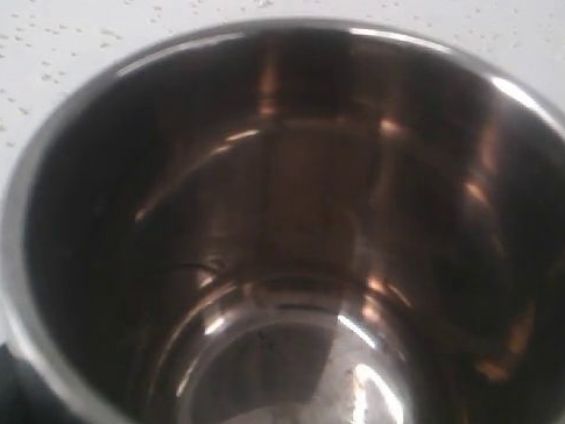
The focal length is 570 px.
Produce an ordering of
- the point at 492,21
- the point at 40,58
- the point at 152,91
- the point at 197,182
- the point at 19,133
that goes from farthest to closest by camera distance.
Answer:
the point at 492,21
the point at 40,58
the point at 19,133
the point at 197,182
the point at 152,91

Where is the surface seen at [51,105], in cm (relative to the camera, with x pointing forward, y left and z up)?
(21.3, 8.5, 4.0)

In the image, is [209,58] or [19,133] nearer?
[209,58]

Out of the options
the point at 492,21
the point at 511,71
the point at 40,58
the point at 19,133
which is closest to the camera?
the point at 19,133

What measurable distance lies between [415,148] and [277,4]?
0.561ft

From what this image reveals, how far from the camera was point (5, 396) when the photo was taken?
0.225 feet

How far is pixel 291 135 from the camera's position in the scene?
0.121 meters

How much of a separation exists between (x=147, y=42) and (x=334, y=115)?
5.81 inches

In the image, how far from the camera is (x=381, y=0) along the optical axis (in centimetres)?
27.0

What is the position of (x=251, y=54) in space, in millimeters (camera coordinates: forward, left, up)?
(107, 6, 30)

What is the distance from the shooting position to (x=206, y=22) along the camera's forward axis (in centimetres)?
25.0

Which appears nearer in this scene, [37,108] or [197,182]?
[197,182]

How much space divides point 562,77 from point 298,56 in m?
0.185

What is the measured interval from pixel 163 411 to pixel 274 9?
190mm

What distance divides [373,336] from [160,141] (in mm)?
71

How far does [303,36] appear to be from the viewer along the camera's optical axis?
0.348ft

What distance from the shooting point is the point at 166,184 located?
11.7 centimetres

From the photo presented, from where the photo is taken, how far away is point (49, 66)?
8.83 inches

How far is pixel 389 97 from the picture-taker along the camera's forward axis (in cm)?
11.2

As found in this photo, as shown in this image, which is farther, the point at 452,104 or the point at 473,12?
the point at 473,12

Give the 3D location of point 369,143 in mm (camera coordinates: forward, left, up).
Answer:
(120, -19, 14)

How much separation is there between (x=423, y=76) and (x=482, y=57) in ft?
0.538

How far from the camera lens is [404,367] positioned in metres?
0.137
